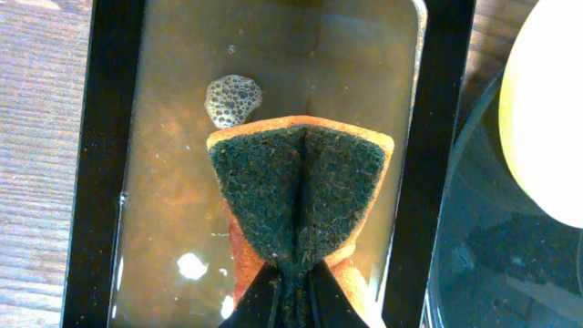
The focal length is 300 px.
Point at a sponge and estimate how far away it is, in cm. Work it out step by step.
Position in the image: (301, 165)
Endpoints: (244, 235), (388, 161)
Size in the image = sqrt((388 - 244)**2 + (235 - 161)**2) = 162 px
True size ~ 4.6 cm
Depth = focal length * true size / size in the image = 300 * 4.6 / 162 = 8.5 cm
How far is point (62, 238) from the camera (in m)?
0.17
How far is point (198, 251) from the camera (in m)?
0.18
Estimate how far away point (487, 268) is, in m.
0.21
